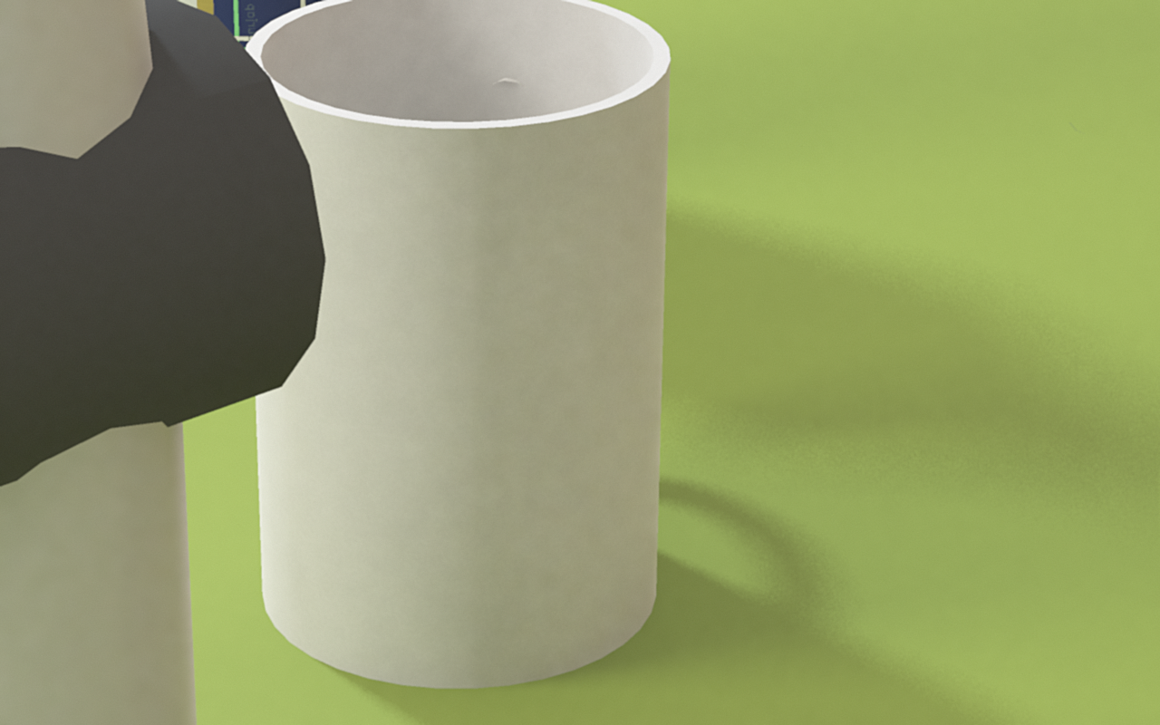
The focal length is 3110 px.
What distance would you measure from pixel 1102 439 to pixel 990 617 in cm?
8.6

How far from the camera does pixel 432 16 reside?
0.610 metres

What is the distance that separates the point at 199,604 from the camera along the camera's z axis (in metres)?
0.616

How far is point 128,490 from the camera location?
431 millimetres

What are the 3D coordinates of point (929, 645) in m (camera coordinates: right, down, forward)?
(0.068, 0.055, 0.605)

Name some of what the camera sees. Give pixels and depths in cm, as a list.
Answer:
- mug (470, 339): 55.8 cm

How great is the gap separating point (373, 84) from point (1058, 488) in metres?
0.173

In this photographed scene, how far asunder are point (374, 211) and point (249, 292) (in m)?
0.126

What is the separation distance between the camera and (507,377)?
22.13 inches

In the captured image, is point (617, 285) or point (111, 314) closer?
point (111, 314)

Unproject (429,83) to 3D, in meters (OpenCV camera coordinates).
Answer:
(-0.030, -0.055, 0.616)

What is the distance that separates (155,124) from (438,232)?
136mm

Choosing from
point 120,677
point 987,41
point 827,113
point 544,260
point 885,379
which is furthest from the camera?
point 987,41

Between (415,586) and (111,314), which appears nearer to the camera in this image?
(111,314)

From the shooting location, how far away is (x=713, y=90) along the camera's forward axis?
2.909 feet

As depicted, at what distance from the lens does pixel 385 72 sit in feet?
2.009

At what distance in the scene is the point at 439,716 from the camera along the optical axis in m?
0.580

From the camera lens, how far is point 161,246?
0.414 m
